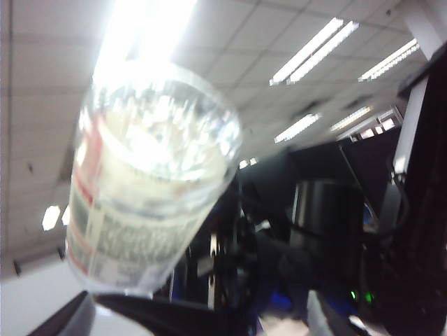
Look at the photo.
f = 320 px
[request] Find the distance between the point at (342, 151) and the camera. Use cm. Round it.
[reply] The point at (342, 151) sits about 121 cm away.
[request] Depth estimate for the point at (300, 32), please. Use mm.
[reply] Roughly 2723 mm.
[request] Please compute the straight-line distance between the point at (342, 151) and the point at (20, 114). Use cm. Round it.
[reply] That's roughly 218 cm.
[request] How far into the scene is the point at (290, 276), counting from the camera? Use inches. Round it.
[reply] Its depth is about 9 in.
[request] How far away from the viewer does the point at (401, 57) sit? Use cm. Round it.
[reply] Close to 407 cm.
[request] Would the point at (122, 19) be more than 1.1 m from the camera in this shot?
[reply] Yep
